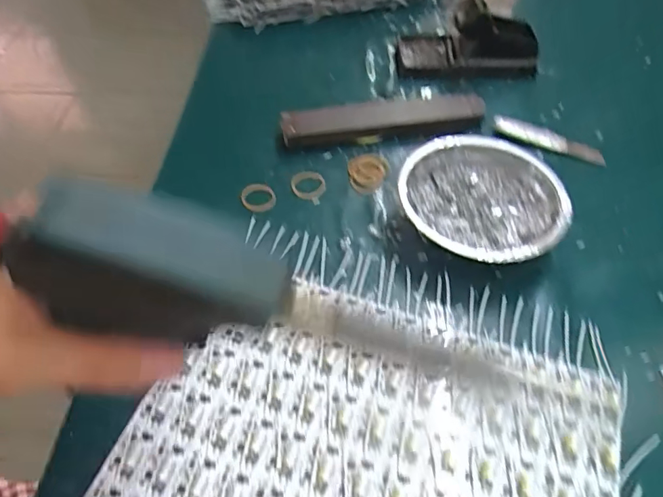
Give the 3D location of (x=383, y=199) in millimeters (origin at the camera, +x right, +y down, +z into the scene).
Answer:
(46, -44, 447)

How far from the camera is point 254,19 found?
62.8 centimetres

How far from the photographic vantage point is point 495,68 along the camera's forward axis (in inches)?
21.87

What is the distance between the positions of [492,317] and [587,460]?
105mm

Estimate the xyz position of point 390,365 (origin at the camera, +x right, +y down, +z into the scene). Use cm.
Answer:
(3.9, 7.8, 33.8)

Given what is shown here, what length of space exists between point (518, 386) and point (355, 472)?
121mm

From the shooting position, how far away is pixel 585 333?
368mm

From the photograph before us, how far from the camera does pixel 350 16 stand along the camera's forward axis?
65.1cm

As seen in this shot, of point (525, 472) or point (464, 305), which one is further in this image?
point (464, 305)

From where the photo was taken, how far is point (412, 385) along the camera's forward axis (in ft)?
1.10

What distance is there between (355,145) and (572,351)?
0.26m

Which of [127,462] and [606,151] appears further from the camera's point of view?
[606,151]

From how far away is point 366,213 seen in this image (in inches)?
17.36

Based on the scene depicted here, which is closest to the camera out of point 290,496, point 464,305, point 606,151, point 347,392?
point 290,496

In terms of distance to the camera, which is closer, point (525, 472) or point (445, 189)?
point (525, 472)

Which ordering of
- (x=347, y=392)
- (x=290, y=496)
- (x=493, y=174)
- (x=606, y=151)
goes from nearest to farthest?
1. (x=290, y=496)
2. (x=347, y=392)
3. (x=493, y=174)
4. (x=606, y=151)

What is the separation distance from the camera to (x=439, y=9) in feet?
2.29

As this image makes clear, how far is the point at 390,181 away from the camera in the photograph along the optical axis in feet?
1.49

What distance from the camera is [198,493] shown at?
29.4 cm

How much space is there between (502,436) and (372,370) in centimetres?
8.8

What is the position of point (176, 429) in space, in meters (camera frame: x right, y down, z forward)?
(-0.100, 0.116, 0.318)

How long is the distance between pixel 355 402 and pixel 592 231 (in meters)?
0.25

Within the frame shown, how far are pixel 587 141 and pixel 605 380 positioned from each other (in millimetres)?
255
